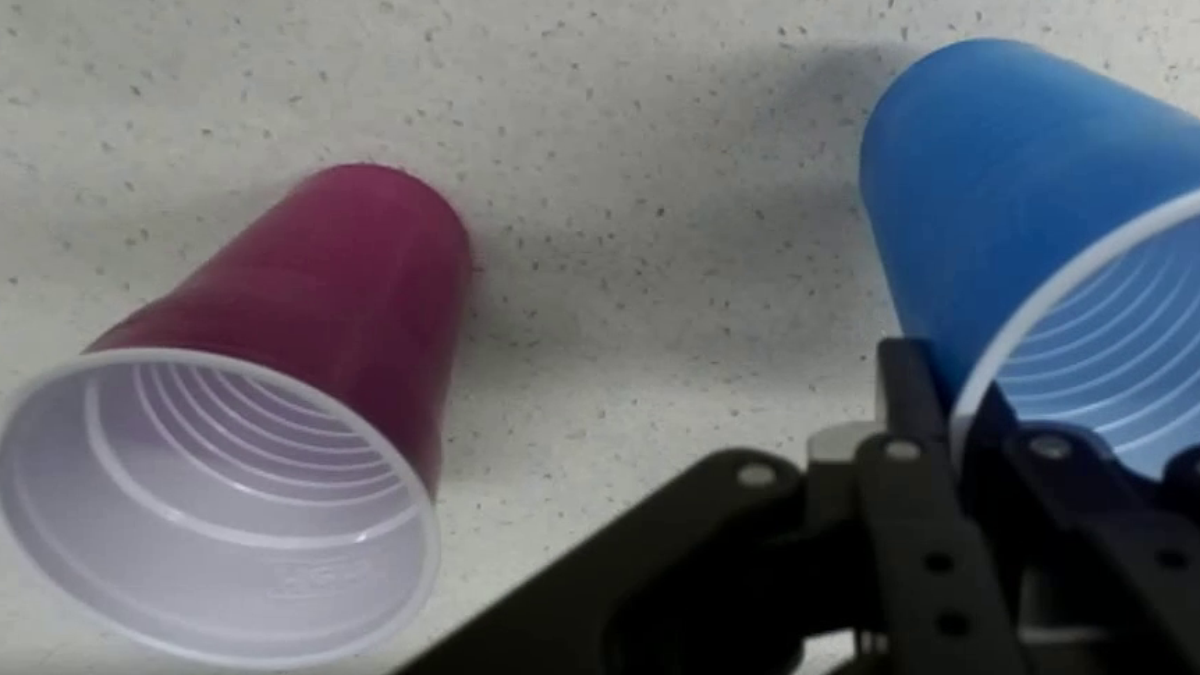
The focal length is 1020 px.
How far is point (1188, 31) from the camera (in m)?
0.280
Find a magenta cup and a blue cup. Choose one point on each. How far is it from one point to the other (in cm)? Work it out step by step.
Magenta cup: at (220, 453), depth ~ 26.5 cm
Blue cup: at (1197, 286), depth ~ 20.9 cm
Offset across the image ~ 23.3 cm
Depth offset = 26.5 - 20.9 = 5.6 cm
Total distance = sqrt(offset across the image**2 + depth offset**2) = sqrt(23.3**2 + 5.6**2) = 24.0 cm
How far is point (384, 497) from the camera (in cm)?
26.1
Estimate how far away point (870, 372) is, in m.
0.342
